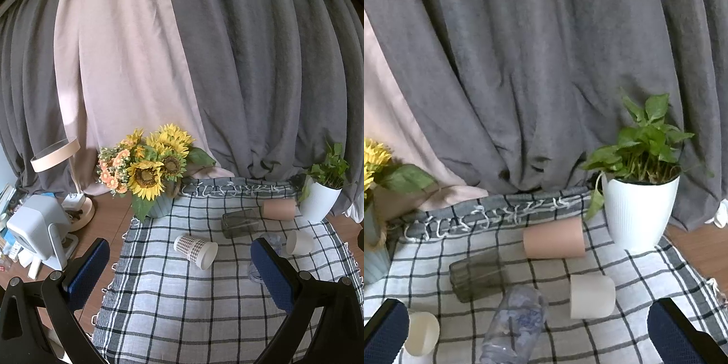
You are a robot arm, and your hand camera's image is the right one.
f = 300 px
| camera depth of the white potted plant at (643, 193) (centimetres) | 43.8 |
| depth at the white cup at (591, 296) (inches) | 15.7 |
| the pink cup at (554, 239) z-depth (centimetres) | 51.4 |
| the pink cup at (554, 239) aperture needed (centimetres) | 6.6 |
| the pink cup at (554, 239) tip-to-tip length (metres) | 0.108 |
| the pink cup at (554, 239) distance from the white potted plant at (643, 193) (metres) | 0.173 |
